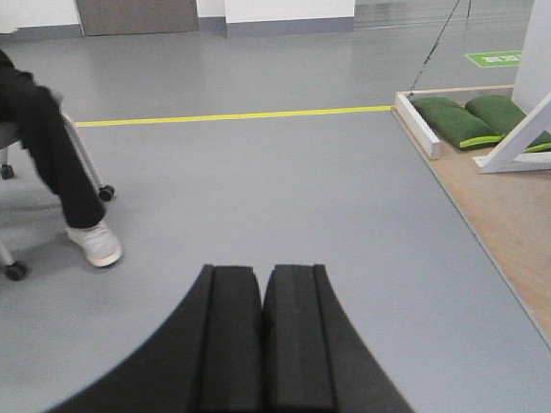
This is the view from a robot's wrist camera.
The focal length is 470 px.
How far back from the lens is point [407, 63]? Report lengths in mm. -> 2887
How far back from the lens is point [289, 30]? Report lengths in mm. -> 3524
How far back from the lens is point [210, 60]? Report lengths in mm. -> 3134
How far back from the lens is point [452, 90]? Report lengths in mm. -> 2267
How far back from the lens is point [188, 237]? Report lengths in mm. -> 1595
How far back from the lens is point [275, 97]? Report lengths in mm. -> 2555
